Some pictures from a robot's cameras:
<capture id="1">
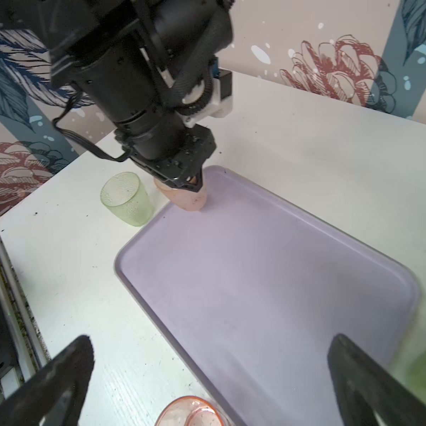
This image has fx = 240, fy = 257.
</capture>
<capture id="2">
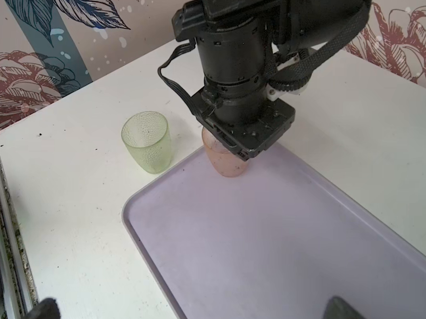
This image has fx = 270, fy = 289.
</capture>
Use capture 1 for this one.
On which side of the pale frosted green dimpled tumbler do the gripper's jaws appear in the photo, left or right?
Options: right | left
right
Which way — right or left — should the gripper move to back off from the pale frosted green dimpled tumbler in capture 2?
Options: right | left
right
